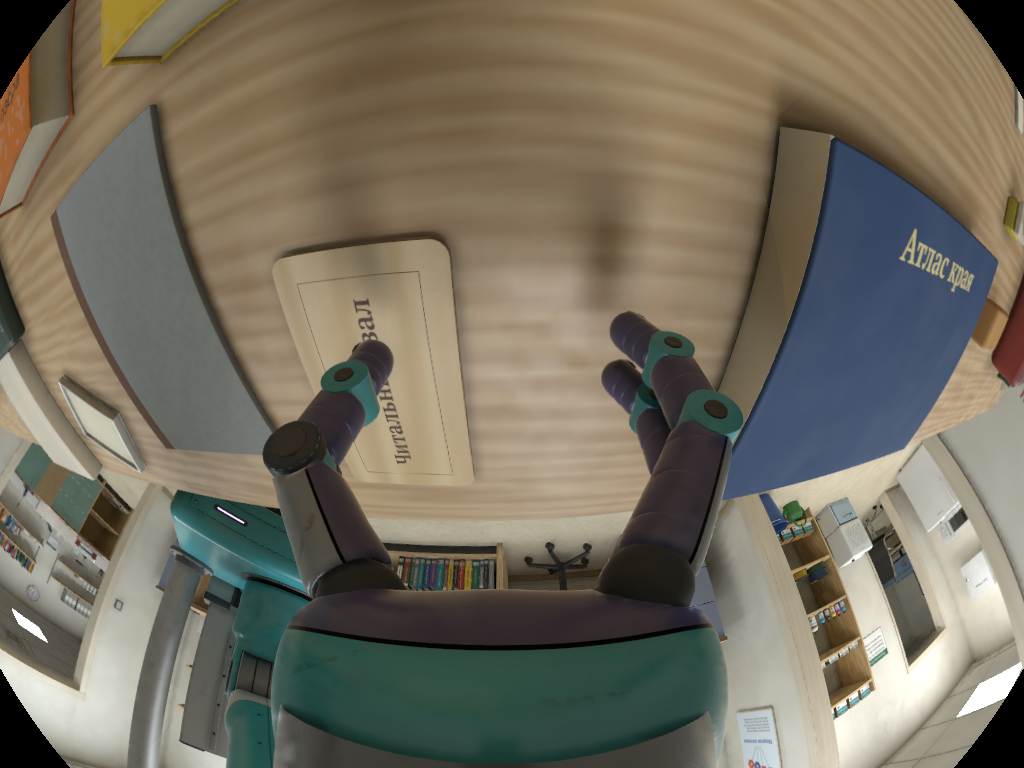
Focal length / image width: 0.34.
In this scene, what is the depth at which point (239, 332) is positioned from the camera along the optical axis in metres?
0.143

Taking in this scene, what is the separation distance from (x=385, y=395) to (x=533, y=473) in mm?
101

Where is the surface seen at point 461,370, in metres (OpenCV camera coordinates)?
(-0.023, -0.006, 0.159)

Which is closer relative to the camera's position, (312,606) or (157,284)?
(312,606)

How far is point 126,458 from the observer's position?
21.2 centimetres

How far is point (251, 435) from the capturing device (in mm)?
183

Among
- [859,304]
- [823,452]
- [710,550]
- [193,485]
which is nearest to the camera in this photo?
[859,304]

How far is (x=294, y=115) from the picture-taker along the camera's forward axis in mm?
86

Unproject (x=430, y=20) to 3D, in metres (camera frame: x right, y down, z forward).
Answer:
(-0.027, -0.120, 0.070)

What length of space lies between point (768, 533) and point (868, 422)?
2.056 meters

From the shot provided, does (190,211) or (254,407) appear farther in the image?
(254,407)

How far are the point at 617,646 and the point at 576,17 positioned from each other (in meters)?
0.157

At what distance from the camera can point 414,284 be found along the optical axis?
13.0 centimetres

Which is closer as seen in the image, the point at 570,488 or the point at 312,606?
the point at 312,606

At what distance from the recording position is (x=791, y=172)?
87 millimetres

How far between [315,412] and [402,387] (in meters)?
0.080

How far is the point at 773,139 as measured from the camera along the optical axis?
90 millimetres

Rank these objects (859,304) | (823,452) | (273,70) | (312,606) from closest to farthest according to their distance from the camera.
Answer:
(312,606) < (273,70) < (859,304) < (823,452)

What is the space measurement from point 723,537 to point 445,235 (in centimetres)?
255.6

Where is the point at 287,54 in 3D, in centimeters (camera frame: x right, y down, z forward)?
(-8.2, -12.0, 6.9)

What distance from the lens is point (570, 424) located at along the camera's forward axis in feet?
0.608

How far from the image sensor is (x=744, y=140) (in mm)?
93

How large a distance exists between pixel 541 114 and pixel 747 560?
7.785 ft
